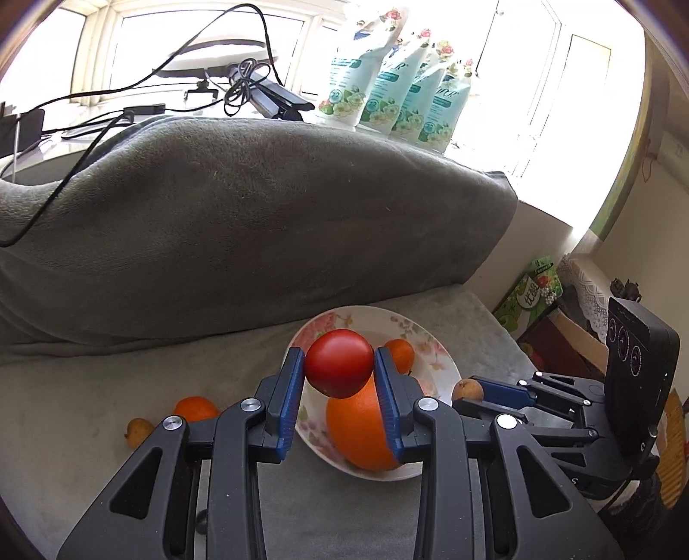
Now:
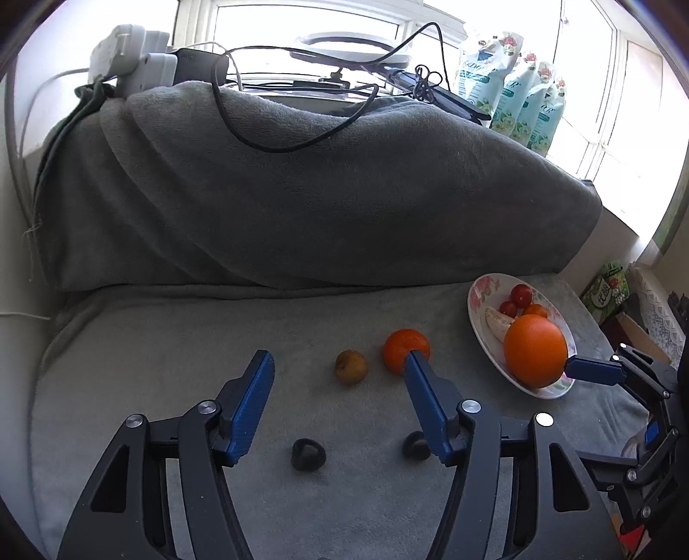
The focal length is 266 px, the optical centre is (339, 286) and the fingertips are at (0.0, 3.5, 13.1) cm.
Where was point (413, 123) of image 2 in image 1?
[130, 158]
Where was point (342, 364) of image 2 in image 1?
[127, 433]
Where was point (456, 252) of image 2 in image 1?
[282, 287]
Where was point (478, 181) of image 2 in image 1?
[265, 202]
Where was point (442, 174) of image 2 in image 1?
[197, 207]
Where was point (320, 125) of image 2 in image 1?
[37, 202]
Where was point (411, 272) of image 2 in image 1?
[222, 319]
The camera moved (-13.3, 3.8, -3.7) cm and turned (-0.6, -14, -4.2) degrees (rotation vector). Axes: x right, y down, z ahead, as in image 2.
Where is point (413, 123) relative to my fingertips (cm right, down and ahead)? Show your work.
Match in image 1: (130, 158)
Lens distortion: too large to triangulate
Depth by eye: about 15.9 cm
Right of the camera: about 5.3 cm
Down from the camera: about -11.6 cm
From the fingertips = (right, down, depth) - fingertips = (5.3, -11.6, 15.9) - (0.0, 3.5, 13.1) = (5.3, -15.1, 2.8) cm
Would the fingertips close on that exact spot? no
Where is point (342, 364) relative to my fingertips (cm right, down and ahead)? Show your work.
Match in image 1: (127, 433)
Lens distortion: too large to triangulate
Depth by eye: about 20.0 cm
Right of the camera: about 0.2 cm
Down from the camera: about 6.1 cm
From the fingertips = (right, down, depth) - fingertips = (0.2, 6.1, 20.0) - (0.0, 3.5, 13.1) = (0.2, 2.6, 6.9) cm
Would the fingertips close on that exact spot? no
